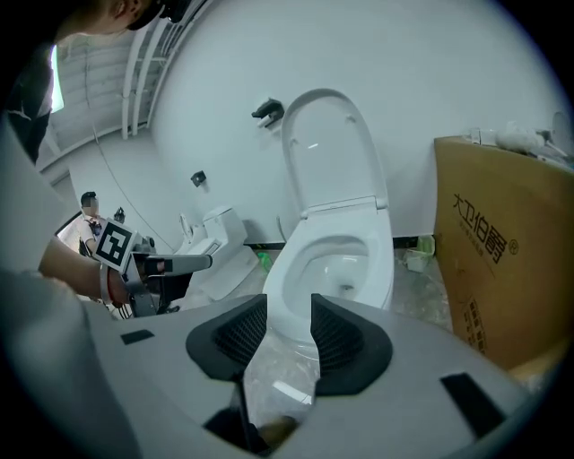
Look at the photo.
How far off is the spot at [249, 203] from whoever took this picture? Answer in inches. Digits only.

48.6

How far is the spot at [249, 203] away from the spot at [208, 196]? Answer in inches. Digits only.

27.0

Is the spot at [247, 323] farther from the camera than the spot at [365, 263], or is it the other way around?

spot at [365, 263]

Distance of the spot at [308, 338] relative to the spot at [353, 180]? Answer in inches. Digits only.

21.3

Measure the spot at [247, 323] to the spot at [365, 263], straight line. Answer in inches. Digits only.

20.4

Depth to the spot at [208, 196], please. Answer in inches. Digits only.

59.1

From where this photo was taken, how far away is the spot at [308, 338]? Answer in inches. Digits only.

8.0

